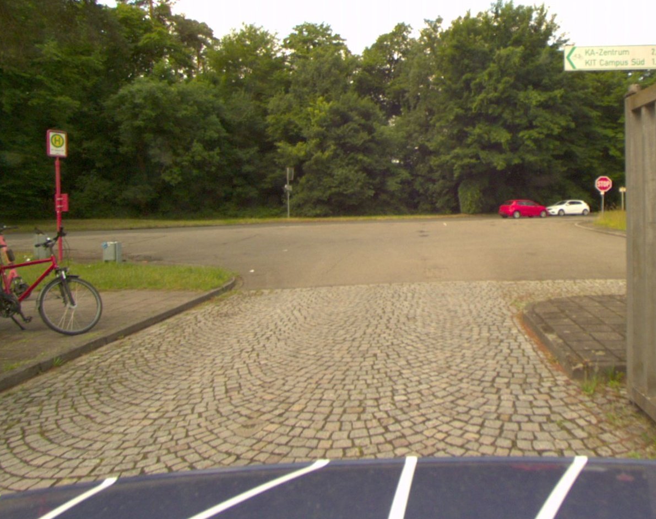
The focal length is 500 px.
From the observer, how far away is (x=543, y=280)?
9739 mm

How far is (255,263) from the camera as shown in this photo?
15145 mm

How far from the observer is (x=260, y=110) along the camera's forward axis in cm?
5247

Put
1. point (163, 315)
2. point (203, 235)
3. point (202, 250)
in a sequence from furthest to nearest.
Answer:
point (203, 235) → point (202, 250) → point (163, 315)

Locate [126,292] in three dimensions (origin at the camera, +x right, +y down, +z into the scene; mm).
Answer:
(-3622, 548, 10242)

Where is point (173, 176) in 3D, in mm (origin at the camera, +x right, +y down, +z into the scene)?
(-12059, -6863, 42608)

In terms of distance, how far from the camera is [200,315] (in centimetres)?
871

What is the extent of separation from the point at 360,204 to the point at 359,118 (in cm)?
777

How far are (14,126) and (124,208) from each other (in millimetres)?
10988

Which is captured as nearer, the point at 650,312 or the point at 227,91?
the point at 650,312

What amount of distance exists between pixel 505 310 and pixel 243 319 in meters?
4.02

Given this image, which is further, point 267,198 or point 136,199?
point 267,198

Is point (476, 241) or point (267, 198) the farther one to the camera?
point (267, 198)

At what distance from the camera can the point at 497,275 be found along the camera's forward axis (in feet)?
34.6

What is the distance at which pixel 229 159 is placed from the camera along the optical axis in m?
46.1

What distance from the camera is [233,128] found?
151 feet

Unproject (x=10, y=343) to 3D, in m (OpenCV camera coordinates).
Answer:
(-3.68, 0.95, 6.87)

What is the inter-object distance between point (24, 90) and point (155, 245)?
20733 mm

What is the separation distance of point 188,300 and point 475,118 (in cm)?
4021

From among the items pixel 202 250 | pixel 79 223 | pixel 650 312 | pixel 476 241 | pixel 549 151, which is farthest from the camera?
pixel 549 151

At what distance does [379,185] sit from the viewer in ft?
153

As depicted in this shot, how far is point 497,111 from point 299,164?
56.7 feet

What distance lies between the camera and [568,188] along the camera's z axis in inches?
1793
